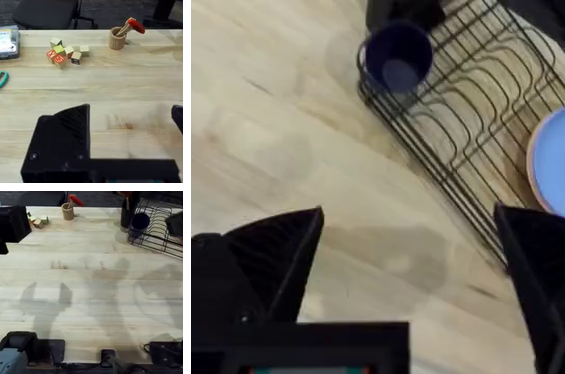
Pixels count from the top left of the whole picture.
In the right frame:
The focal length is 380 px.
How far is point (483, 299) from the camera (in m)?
0.530
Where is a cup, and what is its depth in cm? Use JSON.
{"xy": [398, 57], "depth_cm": 50.7}
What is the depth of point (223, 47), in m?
0.469
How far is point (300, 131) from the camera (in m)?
0.483
